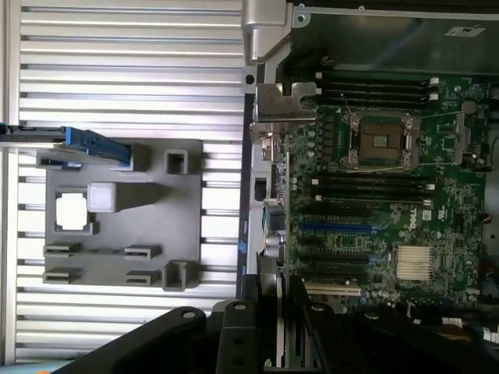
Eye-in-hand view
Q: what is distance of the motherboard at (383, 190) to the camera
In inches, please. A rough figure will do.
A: 16 inches
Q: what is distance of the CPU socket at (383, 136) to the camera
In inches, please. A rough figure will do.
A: 16 inches
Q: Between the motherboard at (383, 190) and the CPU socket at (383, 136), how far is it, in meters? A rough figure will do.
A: 0.07 meters
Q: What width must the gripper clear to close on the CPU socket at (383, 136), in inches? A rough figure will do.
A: 3 inches
